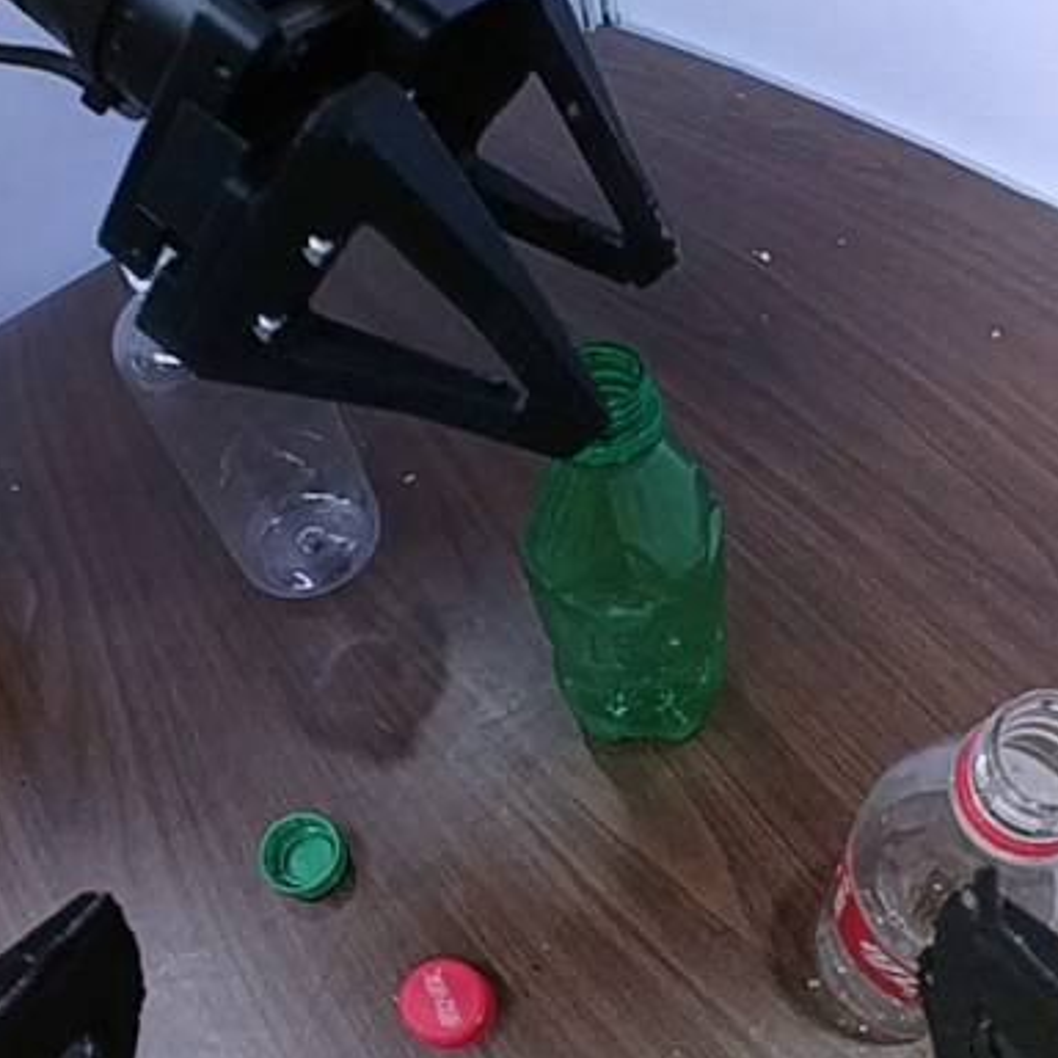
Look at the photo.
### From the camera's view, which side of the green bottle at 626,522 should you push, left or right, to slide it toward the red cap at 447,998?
right

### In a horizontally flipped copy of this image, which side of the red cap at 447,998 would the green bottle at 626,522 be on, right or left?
left

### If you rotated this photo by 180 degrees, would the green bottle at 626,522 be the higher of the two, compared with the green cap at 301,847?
no

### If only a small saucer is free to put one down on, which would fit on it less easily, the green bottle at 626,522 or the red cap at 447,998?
the green bottle

